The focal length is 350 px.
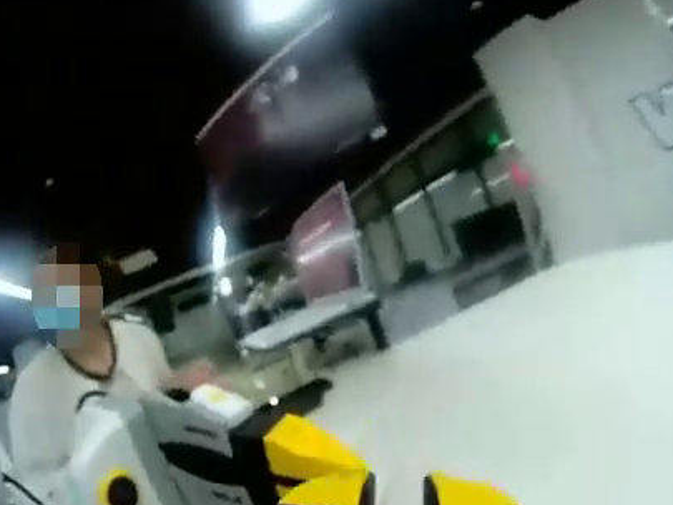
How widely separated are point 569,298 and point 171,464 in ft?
2.382

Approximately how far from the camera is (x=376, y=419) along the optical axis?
395mm

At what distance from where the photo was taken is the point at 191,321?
4285mm

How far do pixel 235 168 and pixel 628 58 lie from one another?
2.843 m

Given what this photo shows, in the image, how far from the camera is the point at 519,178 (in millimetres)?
2649

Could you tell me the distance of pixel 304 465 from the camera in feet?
0.398

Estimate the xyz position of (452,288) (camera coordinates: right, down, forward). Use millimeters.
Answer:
(785, 233, 2291)

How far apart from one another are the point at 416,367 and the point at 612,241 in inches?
98.92

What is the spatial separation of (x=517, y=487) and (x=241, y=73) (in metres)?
2.921

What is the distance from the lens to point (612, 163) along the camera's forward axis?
2.056 m

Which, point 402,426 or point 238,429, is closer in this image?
point 238,429

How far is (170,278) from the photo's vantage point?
14.166 ft

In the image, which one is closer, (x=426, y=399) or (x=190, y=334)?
(x=426, y=399)

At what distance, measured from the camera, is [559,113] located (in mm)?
2248

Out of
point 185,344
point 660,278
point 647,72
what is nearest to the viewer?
point 660,278

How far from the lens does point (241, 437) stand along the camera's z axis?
0.135 m

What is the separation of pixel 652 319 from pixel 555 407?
0.757 feet

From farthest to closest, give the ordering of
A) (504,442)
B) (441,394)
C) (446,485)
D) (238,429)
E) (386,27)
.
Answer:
(386,27), (441,394), (504,442), (238,429), (446,485)

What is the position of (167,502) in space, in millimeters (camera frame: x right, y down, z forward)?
(-100, 128, 140)

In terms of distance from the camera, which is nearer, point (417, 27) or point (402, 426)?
point (402, 426)

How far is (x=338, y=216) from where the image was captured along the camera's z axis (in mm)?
773

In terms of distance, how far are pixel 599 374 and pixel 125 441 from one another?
395 millimetres

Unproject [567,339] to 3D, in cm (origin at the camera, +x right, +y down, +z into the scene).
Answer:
(31.2, 11.0, 39.4)
